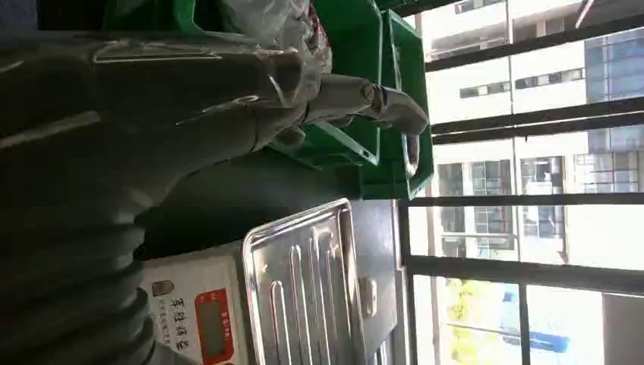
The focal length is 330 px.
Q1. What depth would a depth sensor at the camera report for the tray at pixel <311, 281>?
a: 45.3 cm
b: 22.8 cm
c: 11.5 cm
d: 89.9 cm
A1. a

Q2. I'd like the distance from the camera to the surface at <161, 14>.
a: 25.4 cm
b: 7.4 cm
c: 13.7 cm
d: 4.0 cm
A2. a

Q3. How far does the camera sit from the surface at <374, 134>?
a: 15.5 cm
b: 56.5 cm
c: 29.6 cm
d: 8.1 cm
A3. b

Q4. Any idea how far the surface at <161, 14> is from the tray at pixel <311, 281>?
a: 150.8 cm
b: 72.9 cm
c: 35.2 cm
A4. c

